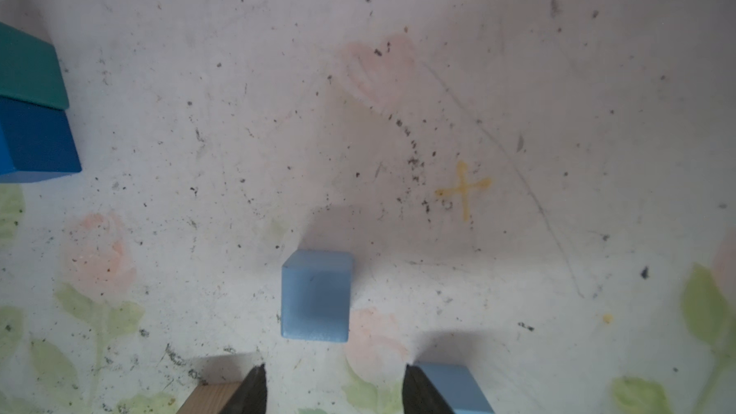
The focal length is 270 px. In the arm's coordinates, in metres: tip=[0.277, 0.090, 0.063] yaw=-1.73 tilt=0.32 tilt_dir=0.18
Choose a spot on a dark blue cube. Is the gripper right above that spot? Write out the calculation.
Dark blue cube: pixel (10, 137)
Spot straight below the gripper: (338, 338)
Error right in the picture ≈ -0.140 m
Error up in the picture ≈ 0.081 m
Picture right, in the arm's axes = (cos(yaw), sin(yaw)) = (cos(-1.73), sin(-1.73)) = (-0.159, -0.987)
Picture up, in the arm's axes = (-sin(yaw), cos(yaw)) = (0.987, -0.159)
Move = error right × picture right + error up × picture up = -0.140 × (-0.159, -0.987) + 0.081 × (0.987, -0.159) = (0.102, 0.125) m
Target = tip + move = (0.277, 0.090) + (0.102, 0.125) = (0.379, 0.215) m
Distance to move = √(0.102² + 0.125²) = 0.161 m
Lined up (within 0.02 m)? 0.161 ≥ 0.02, so no
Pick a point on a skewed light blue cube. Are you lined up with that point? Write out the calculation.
Skewed light blue cube: pixel (316, 273)
Spot straight below the gripper: (338, 338)
Error right in the picture ≈ -0.009 m
Error up in the picture ≈ 0.028 m
Picture right, in the arm's axes = (cos(yaw), sin(yaw)) = (cos(-1.73), sin(-1.73)) = (-0.159, -0.987)
Picture up, in the arm's axes = (-sin(yaw), cos(yaw)) = (0.987, -0.159)
Move = error right × picture right + error up × picture up = -0.009 × (-0.159, -0.987) + 0.028 × (0.987, -0.159) = (0.029, 0.004) m
Target = tip + move = (0.277, 0.090) + (0.029, 0.004) = (0.306, 0.094) m
Distance to move = √(0.029² + 0.004²) = 0.029 m
Lined up (within 0.02 m)? 0.029 ≥ 0.02, so no
